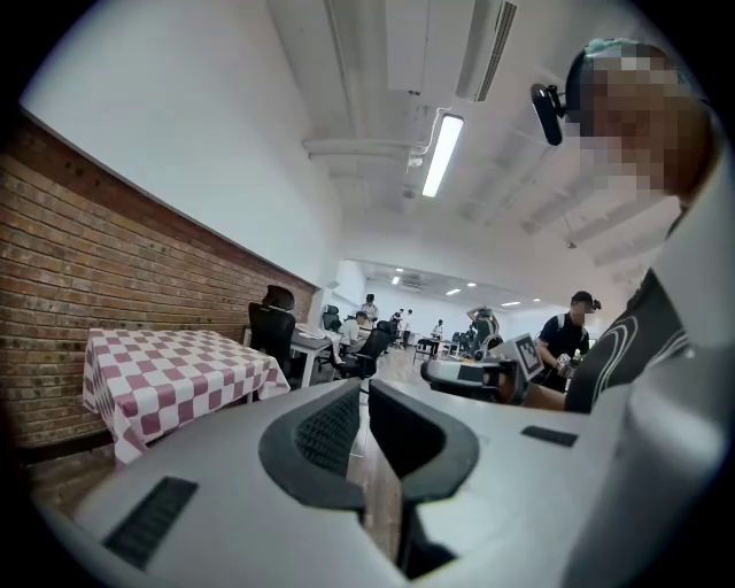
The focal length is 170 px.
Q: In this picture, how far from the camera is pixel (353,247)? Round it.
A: roughly 134 inches
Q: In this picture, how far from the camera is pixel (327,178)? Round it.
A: roughly 95 inches
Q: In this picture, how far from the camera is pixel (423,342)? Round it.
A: roughly 199 inches
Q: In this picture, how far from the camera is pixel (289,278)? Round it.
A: roughly 92 inches
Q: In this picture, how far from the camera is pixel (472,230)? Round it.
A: roughly 124 inches
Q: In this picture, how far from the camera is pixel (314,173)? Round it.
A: roughly 79 inches
